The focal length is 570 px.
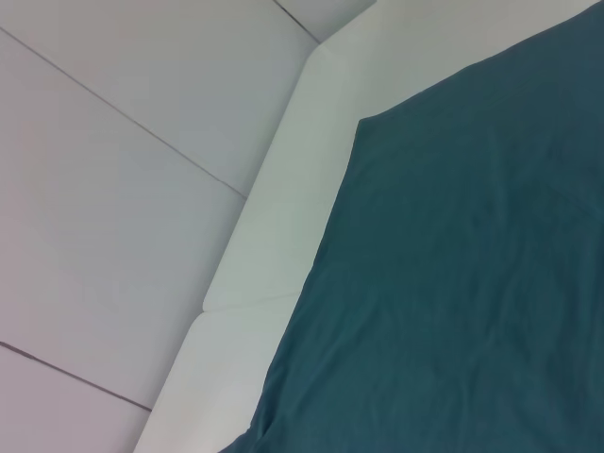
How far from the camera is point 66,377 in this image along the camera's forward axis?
30.81 inches

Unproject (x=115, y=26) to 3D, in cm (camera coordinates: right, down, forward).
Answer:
(-29.6, -31.2, 89.1)

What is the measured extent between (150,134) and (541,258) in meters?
0.66

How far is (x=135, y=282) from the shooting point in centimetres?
85.3

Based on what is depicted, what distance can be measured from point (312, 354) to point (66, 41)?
0.60 meters

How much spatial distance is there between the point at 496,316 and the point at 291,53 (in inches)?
30.94

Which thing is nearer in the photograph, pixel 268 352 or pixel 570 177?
pixel 570 177

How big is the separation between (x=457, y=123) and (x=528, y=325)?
0.27 m

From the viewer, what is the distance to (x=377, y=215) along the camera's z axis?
0.63m

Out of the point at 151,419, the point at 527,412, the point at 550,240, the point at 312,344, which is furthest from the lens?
the point at 151,419

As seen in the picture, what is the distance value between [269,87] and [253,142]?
11.5cm

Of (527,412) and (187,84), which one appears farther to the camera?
(187,84)

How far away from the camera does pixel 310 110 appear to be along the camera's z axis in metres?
0.96

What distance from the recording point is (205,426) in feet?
2.22

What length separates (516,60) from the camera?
579 mm

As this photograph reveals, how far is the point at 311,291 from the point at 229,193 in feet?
1.22

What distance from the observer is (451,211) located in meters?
0.53

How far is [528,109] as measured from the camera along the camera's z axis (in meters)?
0.53

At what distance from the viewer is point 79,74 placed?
2.784 feet

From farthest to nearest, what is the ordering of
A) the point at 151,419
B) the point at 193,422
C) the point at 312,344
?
the point at 151,419
the point at 193,422
the point at 312,344

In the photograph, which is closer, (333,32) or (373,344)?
(373,344)

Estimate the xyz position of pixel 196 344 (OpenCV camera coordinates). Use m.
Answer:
(-0.158, 0.166, 0.817)

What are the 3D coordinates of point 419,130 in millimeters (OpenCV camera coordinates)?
(127, -112, 651)
